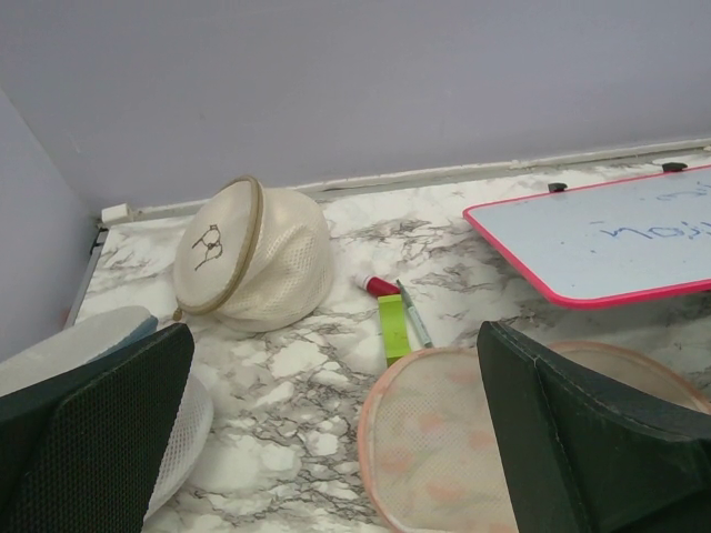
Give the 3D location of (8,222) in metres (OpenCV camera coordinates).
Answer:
(-0.389, -0.049, 0.537)

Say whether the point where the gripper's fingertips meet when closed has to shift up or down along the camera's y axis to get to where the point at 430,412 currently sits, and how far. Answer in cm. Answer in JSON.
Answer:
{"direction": "down", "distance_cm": 10.7}

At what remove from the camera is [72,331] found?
17.70 inches

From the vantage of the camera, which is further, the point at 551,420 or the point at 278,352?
the point at 278,352

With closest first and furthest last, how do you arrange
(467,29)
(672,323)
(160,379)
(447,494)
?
(160,379) < (447,494) < (672,323) < (467,29)

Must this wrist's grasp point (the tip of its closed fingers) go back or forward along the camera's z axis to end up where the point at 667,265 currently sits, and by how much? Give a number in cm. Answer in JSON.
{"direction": "forward", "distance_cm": 19.5}

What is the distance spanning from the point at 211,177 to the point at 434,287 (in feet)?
1.15

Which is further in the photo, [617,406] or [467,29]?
[467,29]

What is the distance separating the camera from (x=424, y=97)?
23.90 inches

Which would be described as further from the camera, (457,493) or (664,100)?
(664,100)

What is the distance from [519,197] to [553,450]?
577 mm

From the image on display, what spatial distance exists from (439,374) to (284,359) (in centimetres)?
16.0

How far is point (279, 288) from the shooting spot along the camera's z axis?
0.49 meters

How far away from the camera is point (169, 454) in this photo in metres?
0.38

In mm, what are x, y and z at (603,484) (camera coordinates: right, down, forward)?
(40, 35, 77)

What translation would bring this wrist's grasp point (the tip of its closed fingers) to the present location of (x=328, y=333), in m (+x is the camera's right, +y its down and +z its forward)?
(-0.022, 0.051, 0.366)

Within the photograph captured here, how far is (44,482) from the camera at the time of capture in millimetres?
78

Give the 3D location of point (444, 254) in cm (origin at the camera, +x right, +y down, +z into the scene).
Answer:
(10.6, -1.4, 57.3)

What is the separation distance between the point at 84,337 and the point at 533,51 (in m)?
0.57

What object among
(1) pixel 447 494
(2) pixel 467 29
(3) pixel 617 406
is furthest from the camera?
(2) pixel 467 29

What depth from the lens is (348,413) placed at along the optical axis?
1.488 ft

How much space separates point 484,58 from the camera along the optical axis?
574 mm

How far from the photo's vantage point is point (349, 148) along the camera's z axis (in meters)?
0.66

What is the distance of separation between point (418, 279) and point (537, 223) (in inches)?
5.68

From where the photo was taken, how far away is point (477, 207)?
574 millimetres

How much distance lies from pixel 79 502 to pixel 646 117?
759 mm

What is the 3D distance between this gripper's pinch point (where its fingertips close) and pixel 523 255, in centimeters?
30.2
